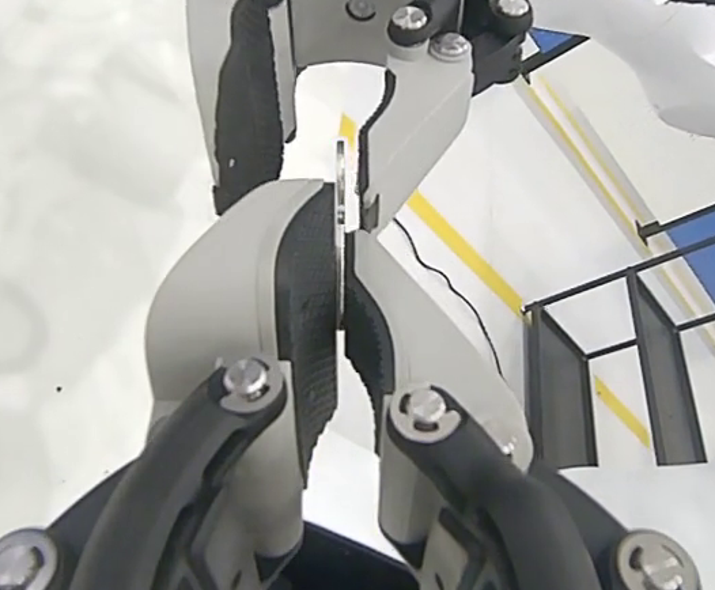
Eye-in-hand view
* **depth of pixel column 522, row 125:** 3158mm
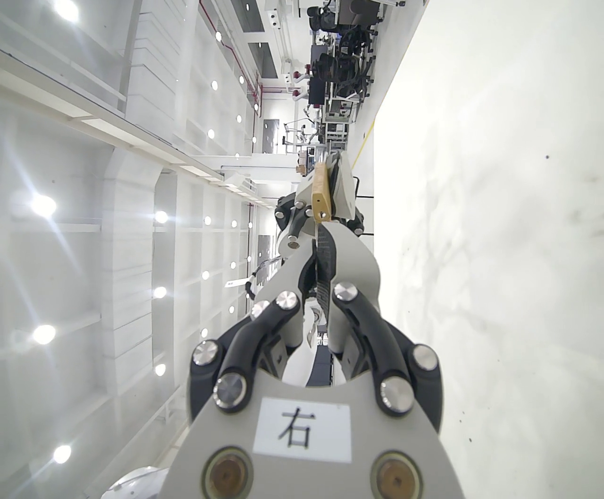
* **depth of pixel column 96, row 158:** 2788mm
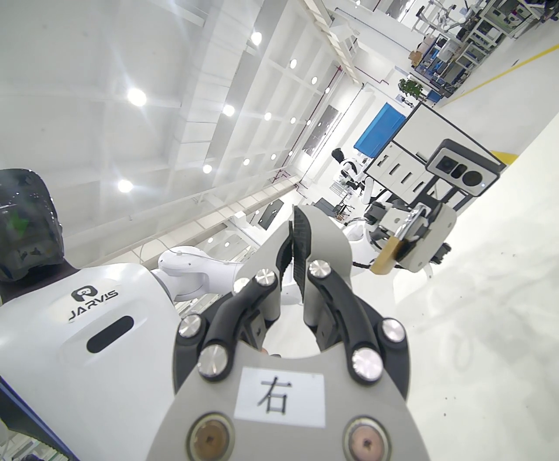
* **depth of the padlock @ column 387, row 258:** 162mm
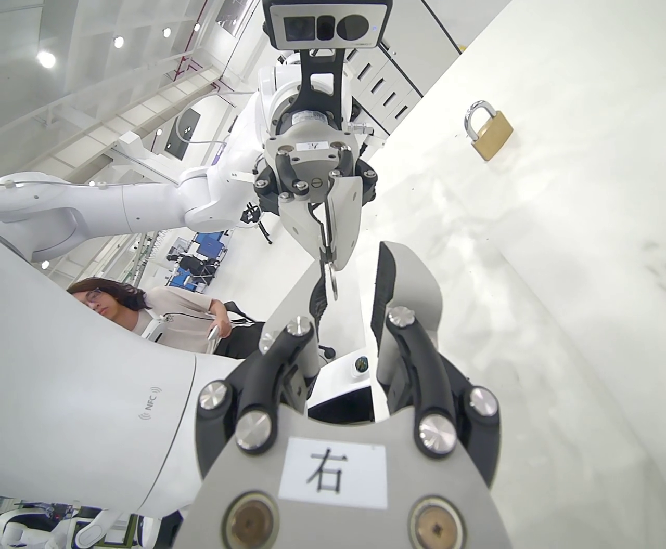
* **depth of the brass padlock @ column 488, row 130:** 273mm
